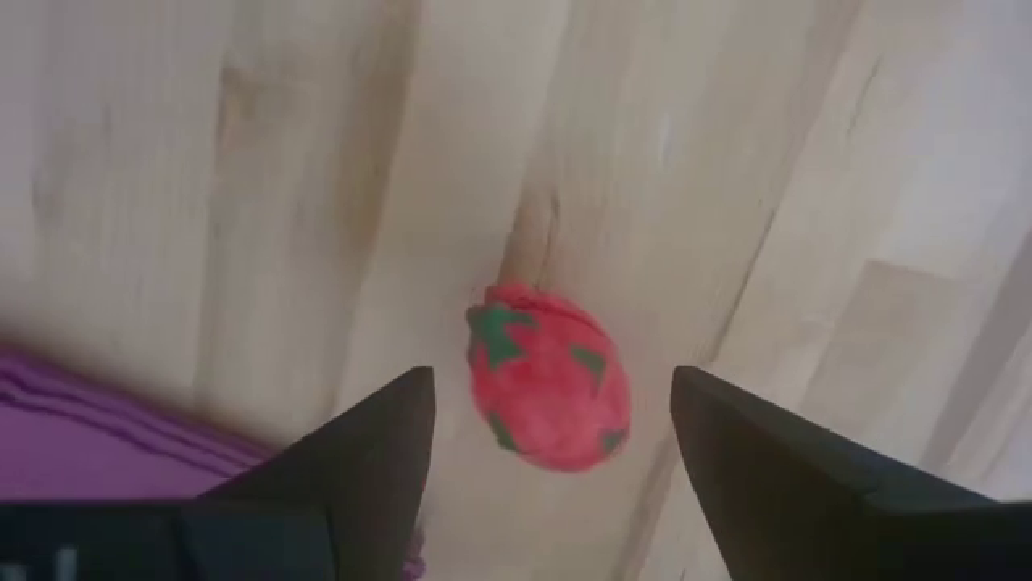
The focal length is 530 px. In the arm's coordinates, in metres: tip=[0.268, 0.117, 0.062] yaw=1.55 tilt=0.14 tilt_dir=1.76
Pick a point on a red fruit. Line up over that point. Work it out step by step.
Red fruit: at (550, 378)
Going straight down, the gripper lands at: (528, 309)
Offset right in the image ~ 0.005 m
Offset up in the image ~ -0.019 m
Image right, in the arm's axes = (cos(yaw), sin(yaw)) = (cos(1.55), sin(1.55)) = (0.021, 1.000)
Image up, in the arm's axes = (-sin(yaw), cos(yaw)) = (-1.000, 0.021)
Move = offset right * image right + offset up * image up = 0.005 * (0.021, 1.000) + (-0.019) * (-1.000, 0.021) = (0.019, 0.005) m
Goal = tip + move = (0.268, 0.117) + (0.019, 0.005) = (0.287, 0.122) m
Distance to move = sqrt(0.019**2 + 0.005**2) = 0.01965 m
Already lined up (within 0.02 m)? 0.01965 < 0.02, so yes
